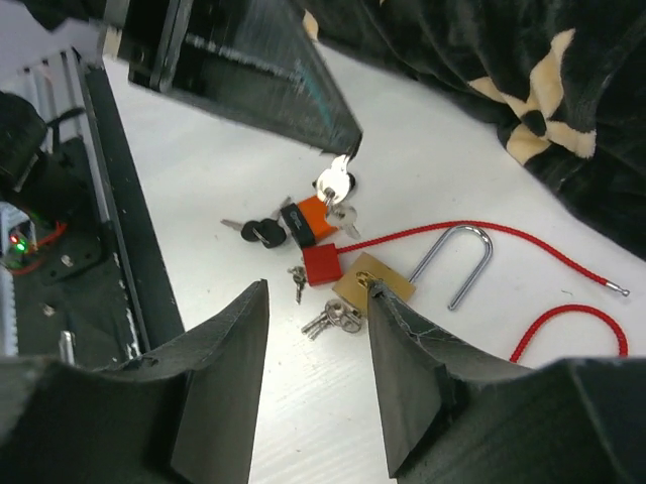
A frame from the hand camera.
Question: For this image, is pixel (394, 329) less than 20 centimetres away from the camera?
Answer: yes

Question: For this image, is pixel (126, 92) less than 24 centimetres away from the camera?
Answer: no

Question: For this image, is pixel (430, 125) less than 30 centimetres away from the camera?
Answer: no

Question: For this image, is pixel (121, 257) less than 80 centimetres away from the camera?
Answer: yes

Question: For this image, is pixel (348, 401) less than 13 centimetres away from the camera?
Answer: no

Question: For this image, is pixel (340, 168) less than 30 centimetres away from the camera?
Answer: yes

